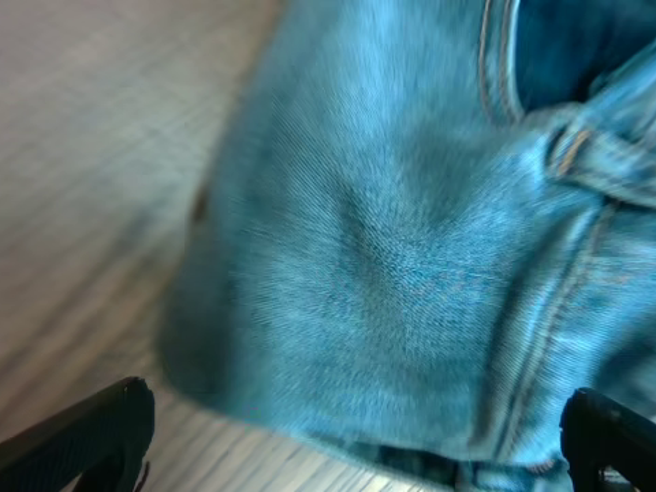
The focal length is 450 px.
How far away from the viewer does the point at (246,175) sit?
Its depth is about 18.3 centimetres.

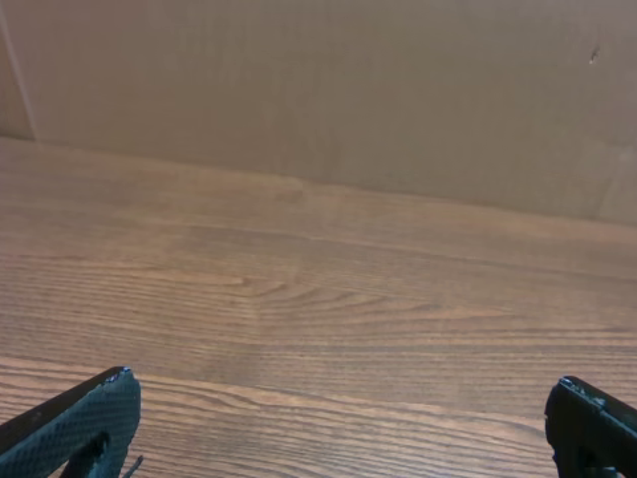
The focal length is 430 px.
How far away from the viewer does the point at (248,88) sit?
Its depth is about 55.8 centimetres.

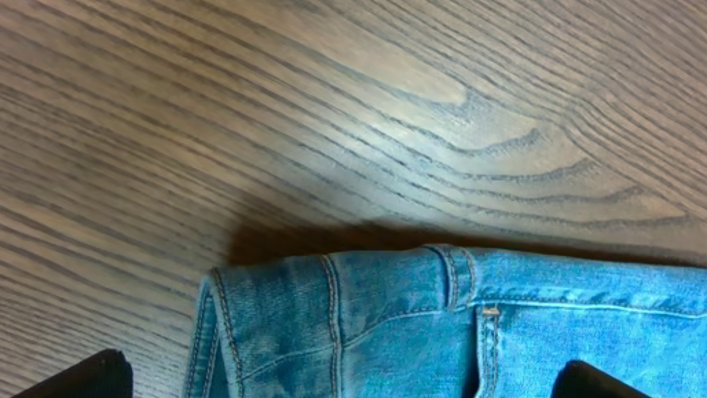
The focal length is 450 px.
How far away from the viewer does the point at (504,57) sit?
Its depth is about 20.2 centimetres.

